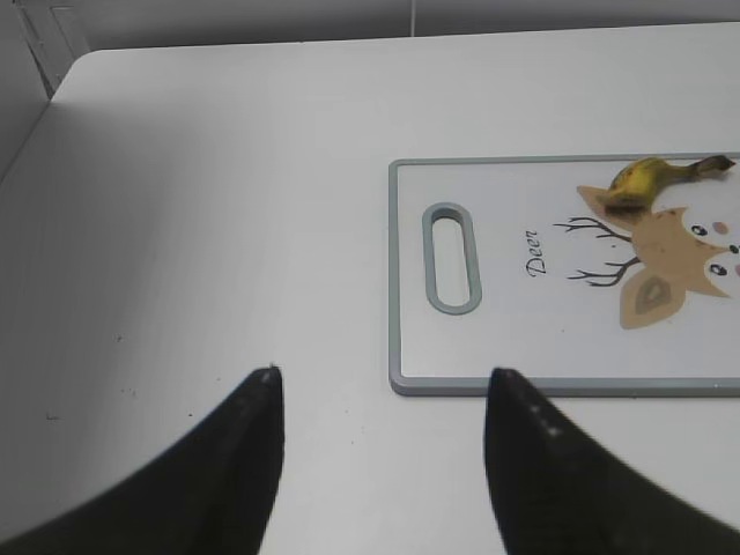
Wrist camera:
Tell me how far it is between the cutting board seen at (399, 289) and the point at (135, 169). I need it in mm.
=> roughly 282 millimetres
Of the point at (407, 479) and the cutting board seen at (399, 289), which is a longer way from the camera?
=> I'd go with the cutting board seen at (399, 289).
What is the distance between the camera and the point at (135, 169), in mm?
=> About 528 millimetres from the camera.
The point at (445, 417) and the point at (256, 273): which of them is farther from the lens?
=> The point at (256, 273), I'd say.
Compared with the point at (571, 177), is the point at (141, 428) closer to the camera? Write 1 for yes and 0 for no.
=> 1
